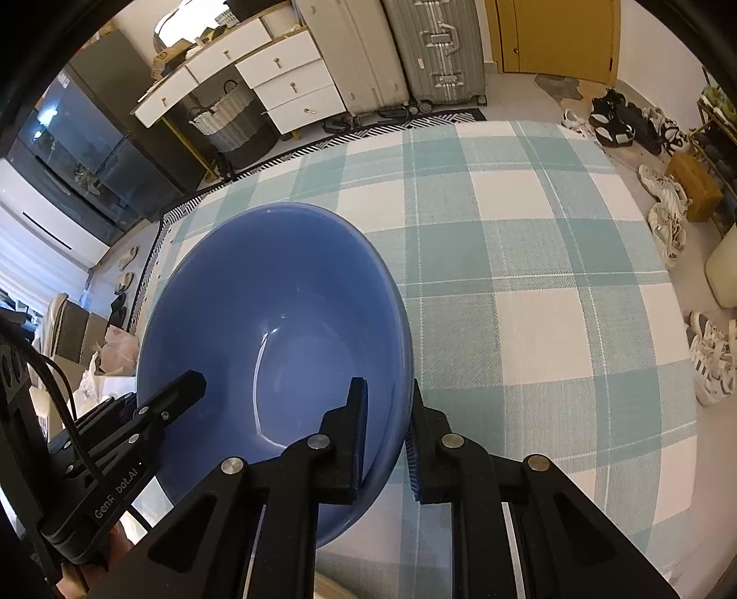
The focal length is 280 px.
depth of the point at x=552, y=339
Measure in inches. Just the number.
8.0
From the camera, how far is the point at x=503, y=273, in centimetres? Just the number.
23.4
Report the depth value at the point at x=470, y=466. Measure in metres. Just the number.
0.066
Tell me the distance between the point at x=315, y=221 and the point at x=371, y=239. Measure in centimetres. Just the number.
14.5
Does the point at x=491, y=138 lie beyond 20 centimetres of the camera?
Yes.
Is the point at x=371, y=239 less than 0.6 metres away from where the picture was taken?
Yes.
